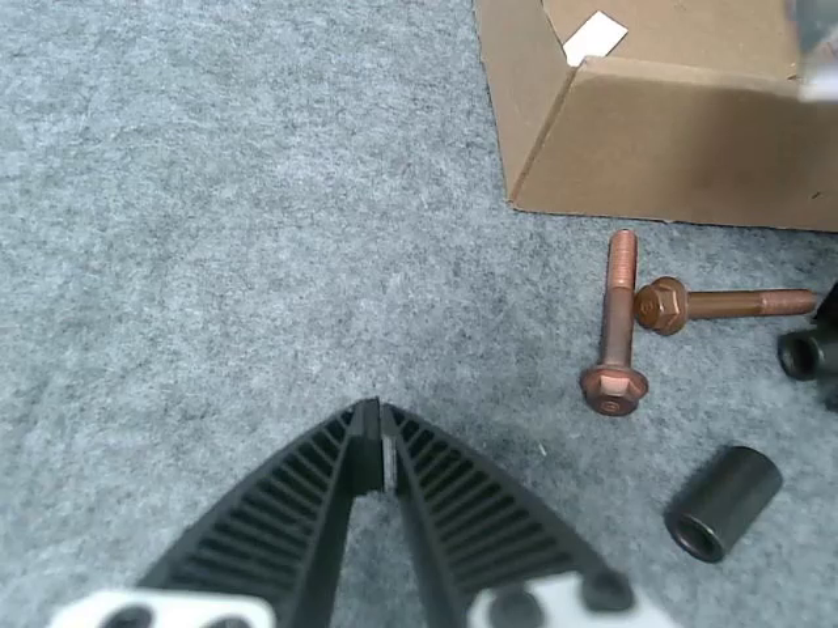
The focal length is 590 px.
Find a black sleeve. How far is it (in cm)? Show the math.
Pixel: (723, 503)
Opposite edges: (682, 547), (761, 452)
Span in the image = sqrt((761 - 682)^2 + (547 - 452)^2) = 124 px
Physical span: about 3.8 cm
Depth = focal length * physical span / span in the image = 590 * 3.8 / 124 = 18.1 cm
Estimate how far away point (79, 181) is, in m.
0.202
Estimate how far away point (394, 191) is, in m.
0.225
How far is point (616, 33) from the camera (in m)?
0.289
